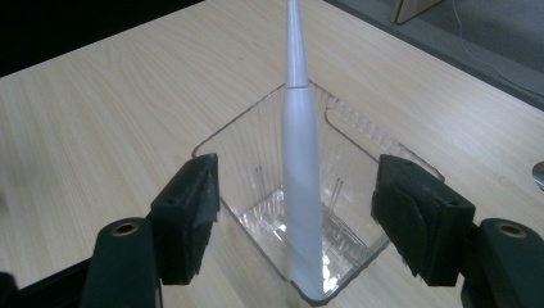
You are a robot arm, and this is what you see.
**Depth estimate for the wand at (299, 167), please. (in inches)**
6.7 in

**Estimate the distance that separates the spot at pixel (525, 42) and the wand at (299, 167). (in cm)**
194.0 cm

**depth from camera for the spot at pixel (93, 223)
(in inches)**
10.0 in

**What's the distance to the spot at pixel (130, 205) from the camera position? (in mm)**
264 mm

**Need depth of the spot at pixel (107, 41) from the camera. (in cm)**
42.9 cm

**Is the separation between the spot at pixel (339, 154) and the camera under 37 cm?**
Yes

